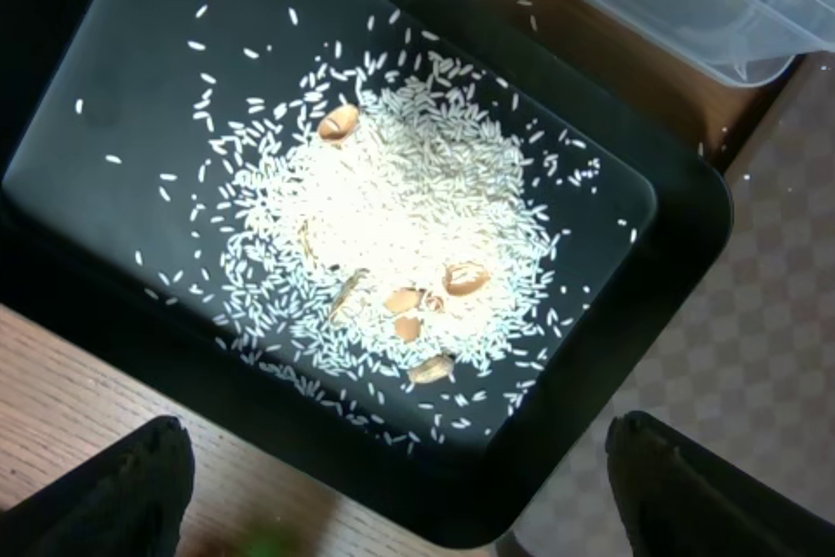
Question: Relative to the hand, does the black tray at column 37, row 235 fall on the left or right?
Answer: Left

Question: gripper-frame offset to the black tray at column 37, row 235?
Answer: Left 6.1 inches, down 1.3 inches, forward 5.9 inches

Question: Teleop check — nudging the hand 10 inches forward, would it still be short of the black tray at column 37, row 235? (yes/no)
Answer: No

